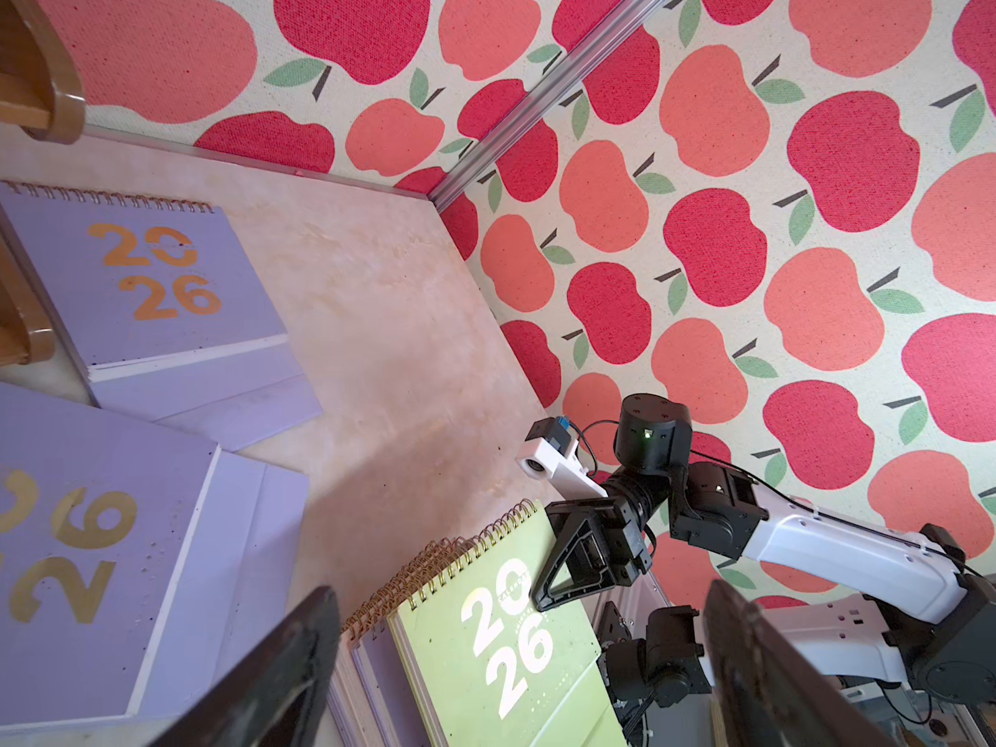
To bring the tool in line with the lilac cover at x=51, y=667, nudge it left.
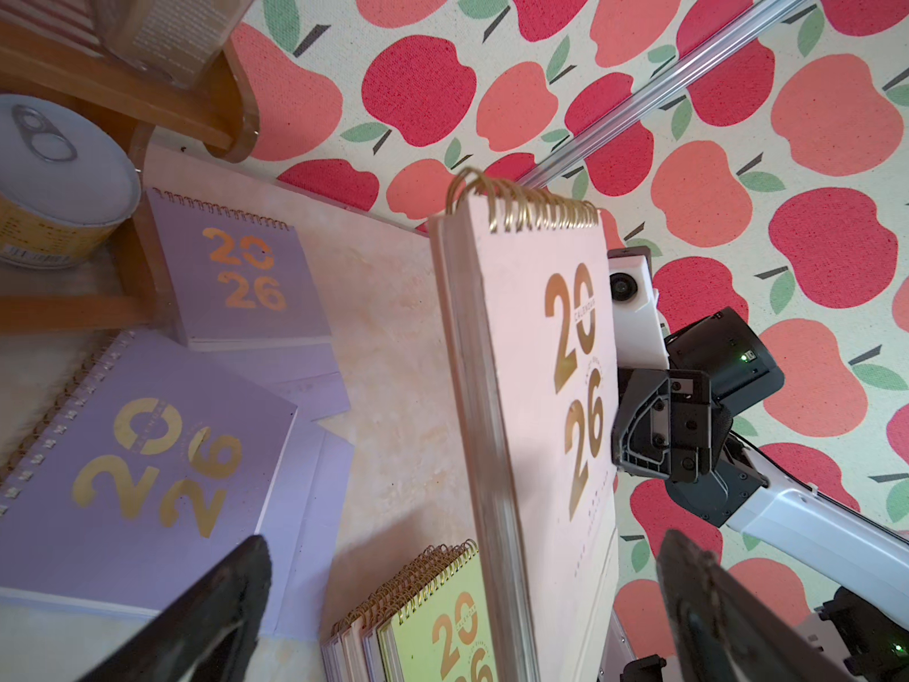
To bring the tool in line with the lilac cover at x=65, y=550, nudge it left.
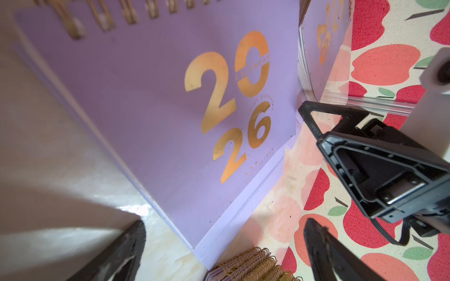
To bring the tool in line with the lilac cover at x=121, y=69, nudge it left.
